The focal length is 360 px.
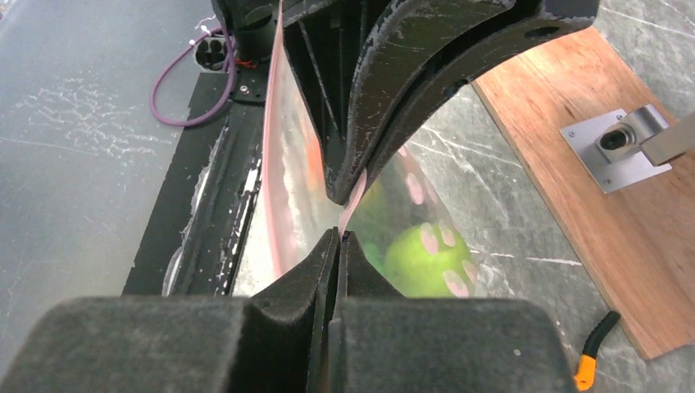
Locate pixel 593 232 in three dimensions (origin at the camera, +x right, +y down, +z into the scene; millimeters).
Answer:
(280, 43, 411)

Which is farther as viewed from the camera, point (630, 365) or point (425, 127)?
point (425, 127)

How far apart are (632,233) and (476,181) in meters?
0.184

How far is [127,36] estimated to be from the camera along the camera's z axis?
569 mm

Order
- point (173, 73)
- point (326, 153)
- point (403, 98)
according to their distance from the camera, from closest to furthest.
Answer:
point (403, 98), point (326, 153), point (173, 73)

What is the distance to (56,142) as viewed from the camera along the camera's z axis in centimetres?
48.8

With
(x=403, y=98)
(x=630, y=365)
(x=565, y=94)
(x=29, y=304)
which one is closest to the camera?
(x=403, y=98)

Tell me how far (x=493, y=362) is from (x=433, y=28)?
0.073m

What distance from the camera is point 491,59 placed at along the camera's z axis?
103mm

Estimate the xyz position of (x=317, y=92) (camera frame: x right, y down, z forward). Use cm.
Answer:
(-1.6, -4.4, 15.5)

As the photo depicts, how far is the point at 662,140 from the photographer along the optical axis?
37.5 centimetres

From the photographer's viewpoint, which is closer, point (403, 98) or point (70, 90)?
point (403, 98)

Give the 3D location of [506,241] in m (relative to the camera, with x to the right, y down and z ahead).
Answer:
(0.182, 0.056, 0.421)

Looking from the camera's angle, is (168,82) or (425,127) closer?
(425,127)

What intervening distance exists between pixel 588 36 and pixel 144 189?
67.6 cm

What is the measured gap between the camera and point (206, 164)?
46.6cm

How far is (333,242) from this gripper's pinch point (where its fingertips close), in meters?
0.022

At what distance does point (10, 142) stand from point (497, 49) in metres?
0.651

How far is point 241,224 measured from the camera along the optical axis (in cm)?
43.5

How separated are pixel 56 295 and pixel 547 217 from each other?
1.917 ft

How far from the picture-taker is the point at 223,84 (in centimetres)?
51.9

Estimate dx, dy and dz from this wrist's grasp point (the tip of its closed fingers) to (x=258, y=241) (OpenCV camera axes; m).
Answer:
(-0.109, 0.037, 0.278)

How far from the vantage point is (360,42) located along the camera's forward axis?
11.9 centimetres

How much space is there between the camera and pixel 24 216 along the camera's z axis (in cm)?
44.3

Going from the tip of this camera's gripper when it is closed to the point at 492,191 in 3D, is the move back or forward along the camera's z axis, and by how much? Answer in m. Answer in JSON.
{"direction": "forward", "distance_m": 0.299}

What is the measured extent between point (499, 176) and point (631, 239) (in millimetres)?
161

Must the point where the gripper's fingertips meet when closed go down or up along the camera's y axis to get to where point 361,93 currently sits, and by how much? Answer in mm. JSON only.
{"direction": "up", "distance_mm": 49}
